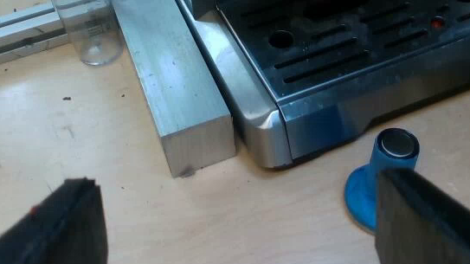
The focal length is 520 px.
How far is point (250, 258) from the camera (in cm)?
34.0
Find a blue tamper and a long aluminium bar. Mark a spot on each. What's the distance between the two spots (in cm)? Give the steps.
Blue tamper: at (363, 195), depth ≈ 34.7 cm
Long aluminium bar: at (159, 48), depth ≈ 40.5 cm
Gap across the image ≈ 17.4 cm
Depth gap = 40.5 − 34.7 = 5.8 cm
Total distance = √(gap across the image² + depth gap²) = √(17.4² + 5.8²) = 18.3 cm
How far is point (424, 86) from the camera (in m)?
0.377
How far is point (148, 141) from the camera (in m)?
0.410
